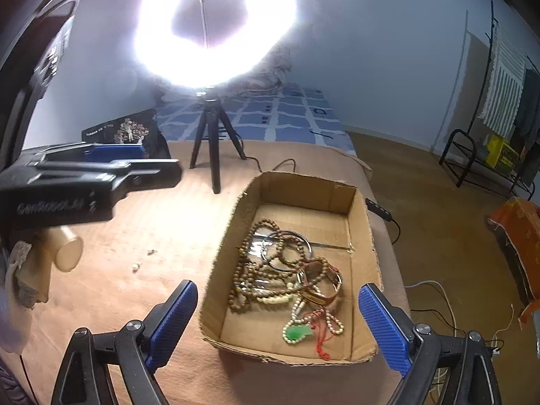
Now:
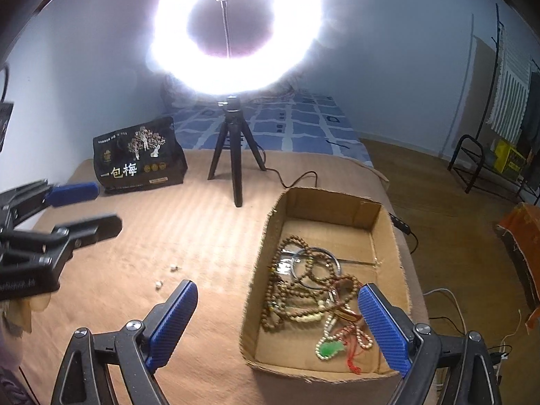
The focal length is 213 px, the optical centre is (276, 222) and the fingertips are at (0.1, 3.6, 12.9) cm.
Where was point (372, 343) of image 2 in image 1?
[343, 328]
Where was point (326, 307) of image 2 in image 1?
[293, 288]
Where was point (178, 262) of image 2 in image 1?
[154, 246]
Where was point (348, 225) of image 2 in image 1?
[324, 210]
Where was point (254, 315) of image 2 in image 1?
[221, 295]
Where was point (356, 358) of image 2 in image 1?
[326, 344]
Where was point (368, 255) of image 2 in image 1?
[343, 239]
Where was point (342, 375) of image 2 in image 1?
[310, 360]
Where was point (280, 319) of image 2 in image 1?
[247, 300]
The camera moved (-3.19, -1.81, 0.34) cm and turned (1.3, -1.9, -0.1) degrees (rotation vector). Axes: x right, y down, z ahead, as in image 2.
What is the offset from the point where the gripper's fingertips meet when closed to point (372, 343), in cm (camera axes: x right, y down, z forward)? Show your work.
In image 1: (343, 328)
Lens distortion: too large to triangulate
Depth by eye ~ 21.3 cm
Right of the camera ~ 12.0 cm
Down from the camera ~ 15.0 cm
From the fingertips = (right, down, depth) - fingertips = (12.0, 15.0, 21.3) - (0.1, 3.6, 12.9) = (11.9, 11.4, 8.4) cm
Between the fingers? no
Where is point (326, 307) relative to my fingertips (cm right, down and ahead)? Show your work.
In image 1: (293, 288)
Lens distortion: too large to triangulate
Depth by eye ~ 23.1 cm
Right of the camera ~ 5.9 cm
Down from the camera ~ 10.0 cm
From the fingertips = (right, down, depth) - fingertips = (5.9, 10.0, 23.1) - (0.1, 3.6, 12.9) = (5.8, 6.4, 10.2) cm
Between the fingers? no
